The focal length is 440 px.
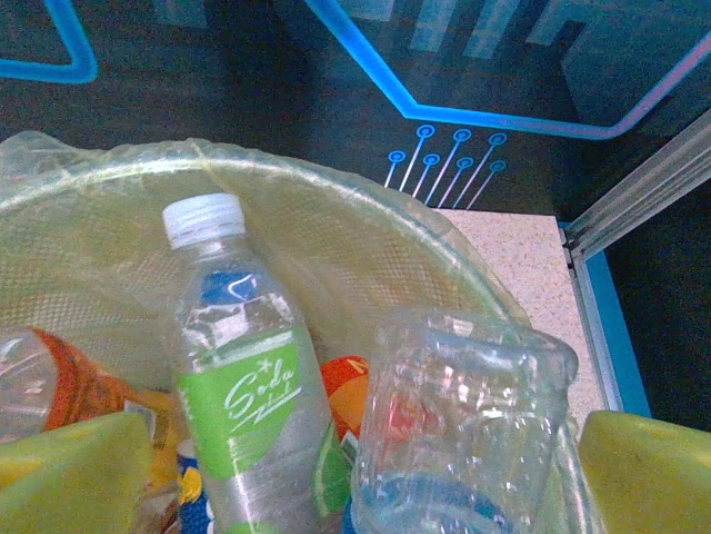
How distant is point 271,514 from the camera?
161 millimetres

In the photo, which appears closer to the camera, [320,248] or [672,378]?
[320,248]

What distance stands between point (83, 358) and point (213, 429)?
0.214ft

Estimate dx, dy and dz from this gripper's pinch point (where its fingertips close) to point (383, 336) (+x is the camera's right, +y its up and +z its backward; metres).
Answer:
(0.007, 0.015, -0.038)

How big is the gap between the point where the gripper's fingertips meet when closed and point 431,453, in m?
0.035

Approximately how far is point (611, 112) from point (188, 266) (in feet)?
1.300

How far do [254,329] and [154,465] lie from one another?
114 mm

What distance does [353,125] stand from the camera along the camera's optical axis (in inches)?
15.82

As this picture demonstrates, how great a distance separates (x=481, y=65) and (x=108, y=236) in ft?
0.979

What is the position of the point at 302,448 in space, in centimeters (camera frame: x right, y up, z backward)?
(-2.1, -6.8, -16.7)

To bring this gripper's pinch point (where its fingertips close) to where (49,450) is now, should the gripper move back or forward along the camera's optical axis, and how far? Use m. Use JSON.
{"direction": "back", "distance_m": 0.021}

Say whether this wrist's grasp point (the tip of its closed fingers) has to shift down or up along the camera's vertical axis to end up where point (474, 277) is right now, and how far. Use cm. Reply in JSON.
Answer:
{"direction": "up", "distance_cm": 3.2}

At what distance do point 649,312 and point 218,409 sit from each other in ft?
1.638

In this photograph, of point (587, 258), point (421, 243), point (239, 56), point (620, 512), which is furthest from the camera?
point (587, 258)

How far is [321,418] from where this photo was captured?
17.5cm

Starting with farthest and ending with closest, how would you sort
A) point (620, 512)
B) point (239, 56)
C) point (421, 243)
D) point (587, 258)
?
point (587, 258) > point (239, 56) > point (421, 243) > point (620, 512)

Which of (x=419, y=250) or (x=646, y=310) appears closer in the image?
(x=419, y=250)

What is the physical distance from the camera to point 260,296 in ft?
0.558

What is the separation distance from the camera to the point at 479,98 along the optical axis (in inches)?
14.80

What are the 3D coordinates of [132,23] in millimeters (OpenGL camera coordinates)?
(-159, 175, -304)

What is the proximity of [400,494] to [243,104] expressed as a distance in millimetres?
345

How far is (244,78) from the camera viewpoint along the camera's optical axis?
0.350m

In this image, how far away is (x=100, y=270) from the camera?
20.4 centimetres

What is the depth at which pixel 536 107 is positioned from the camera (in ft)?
1.263

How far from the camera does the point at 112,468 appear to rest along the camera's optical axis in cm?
8.1

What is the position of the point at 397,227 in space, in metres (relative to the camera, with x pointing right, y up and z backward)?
(0.017, 0.018, -0.181)

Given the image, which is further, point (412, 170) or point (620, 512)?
point (412, 170)
